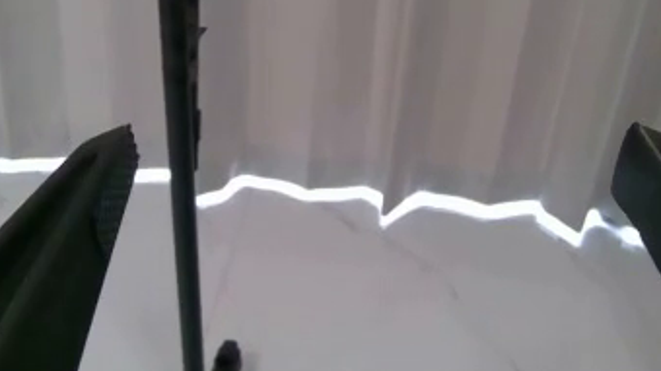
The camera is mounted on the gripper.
Query: Compute the depth of the spot at (292,80) in camera coordinates.
Result: Approx. 1.31 meters.
Query: Give the depth of the spot at (347,269) relative to the camera.
Result: Approx. 1.21 meters.
Query: Between the spot at (347,269) and the spot at (584,352), what's the distance?
Result: Approx. 0.44 meters.
Query: Please report the distance between the lens and the spot at (584,352).
Result: Approx. 1.07 meters.
Query: depth of the spot at (415,331)
Result: Approx. 1.08 meters.
Query: How far away does the spot at (156,166) sit from the point where this was shot?
Result: Approx. 1.39 meters.
